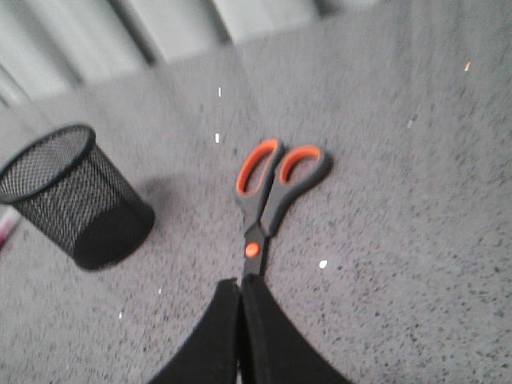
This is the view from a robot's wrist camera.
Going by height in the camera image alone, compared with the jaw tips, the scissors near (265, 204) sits higher.
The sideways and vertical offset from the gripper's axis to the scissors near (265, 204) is 2.0 cm to the right and 4.8 cm down.
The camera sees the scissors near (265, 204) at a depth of 31.9 cm.
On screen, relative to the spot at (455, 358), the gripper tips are higher.
